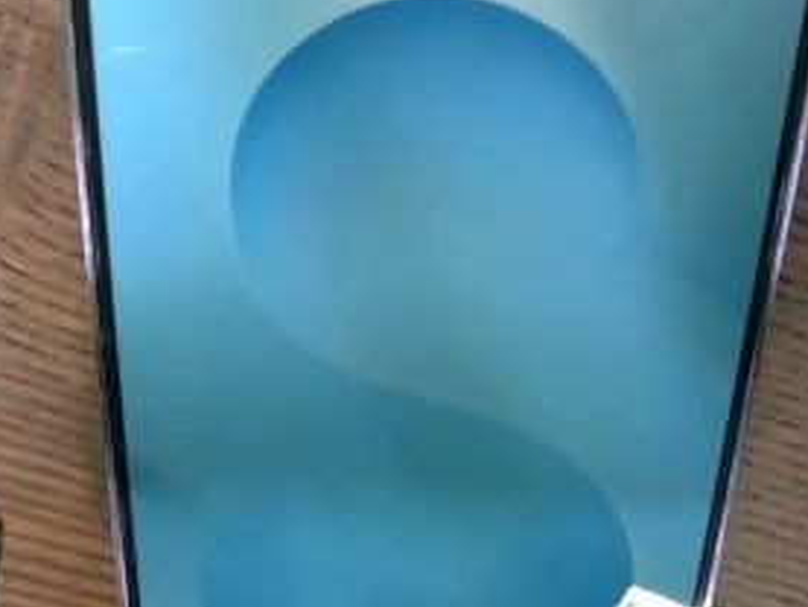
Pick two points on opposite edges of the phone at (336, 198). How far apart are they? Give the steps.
Real size ≈ 7.5 cm
Edges: (83, 198), (789, 198)
Size in the image = 789 − 83 = 706 px
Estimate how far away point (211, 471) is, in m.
0.109
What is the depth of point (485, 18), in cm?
9.1
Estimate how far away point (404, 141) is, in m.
0.095
